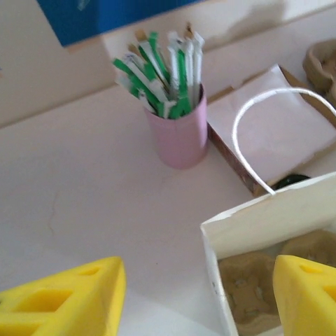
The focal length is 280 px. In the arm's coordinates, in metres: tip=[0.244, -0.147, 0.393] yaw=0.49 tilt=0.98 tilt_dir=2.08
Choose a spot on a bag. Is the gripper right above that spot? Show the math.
Bag: at (306, 203)
Going straight down, the gripper lands at: (209, 316)
Offset right in the picture ≈ 0.108 m
Offset up in the picture ≈ 0.098 m
Picture right, in the arm's axes = (cos(yaw), sin(yaw)) = (cos(0.49), sin(0.49)) = (0.882, 0.471)
Picture up, in the arm's axes = (-sin(yaw), cos(yaw)) = (-0.471, 0.882)
Move = offset right × picture right + offset up × picture up = 0.108 × (0.882, 0.471) + 0.098 × (-0.471, 0.882) = (0.049, 0.137) m
New position = tip + move = (0.244, -0.147) + (0.049, 0.137) = (0.293, -0.010) m
Distance to move = √(0.049² + 0.137²) = 0.145 m
Lined up (within 0.02 m)? 0.145 ≥ 0.02, so no
